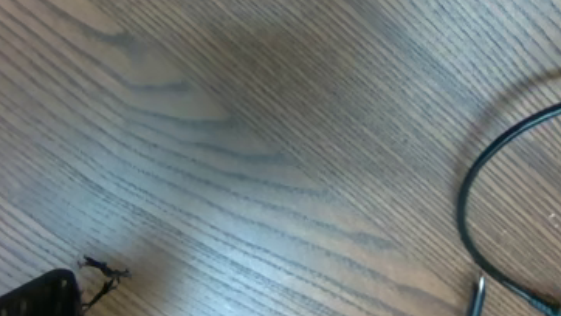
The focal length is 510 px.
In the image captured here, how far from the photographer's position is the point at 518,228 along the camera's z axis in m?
0.271

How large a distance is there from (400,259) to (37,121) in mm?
213

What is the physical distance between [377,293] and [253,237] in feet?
0.257

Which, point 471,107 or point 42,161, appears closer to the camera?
point 471,107

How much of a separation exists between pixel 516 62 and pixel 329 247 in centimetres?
14.2

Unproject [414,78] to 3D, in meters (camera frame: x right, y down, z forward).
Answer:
(0.069, -0.041, 0.253)

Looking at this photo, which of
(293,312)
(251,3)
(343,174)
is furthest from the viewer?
(293,312)

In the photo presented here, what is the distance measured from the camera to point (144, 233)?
29.8 cm

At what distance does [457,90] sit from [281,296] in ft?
0.506

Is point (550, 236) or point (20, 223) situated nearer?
point (550, 236)

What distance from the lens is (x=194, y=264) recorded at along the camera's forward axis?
0.300 metres

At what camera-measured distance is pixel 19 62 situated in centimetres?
27.6

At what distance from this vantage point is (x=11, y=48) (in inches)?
10.80

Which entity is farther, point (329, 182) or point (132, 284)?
point (132, 284)

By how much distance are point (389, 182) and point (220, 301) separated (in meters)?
0.122

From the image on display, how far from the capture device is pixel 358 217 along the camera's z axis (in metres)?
0.280

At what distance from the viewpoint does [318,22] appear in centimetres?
25.0

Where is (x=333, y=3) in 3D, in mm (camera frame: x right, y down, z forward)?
(27, -77, 247)

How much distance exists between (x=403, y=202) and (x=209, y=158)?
0.108 metres

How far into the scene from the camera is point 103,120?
0.280m

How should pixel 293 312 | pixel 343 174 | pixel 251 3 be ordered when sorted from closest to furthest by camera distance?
1. pixel 251 3
2. pixel 343 174
3. pixel 293 312

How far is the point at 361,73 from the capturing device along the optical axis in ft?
0.838

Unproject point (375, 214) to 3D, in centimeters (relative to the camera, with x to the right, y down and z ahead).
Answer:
(5.3, 3.1, 27.8)
